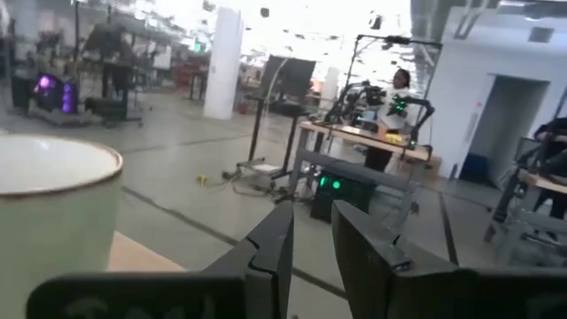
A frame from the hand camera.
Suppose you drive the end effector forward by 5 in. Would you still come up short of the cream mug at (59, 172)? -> no
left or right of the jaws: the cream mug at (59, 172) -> Looks like left.
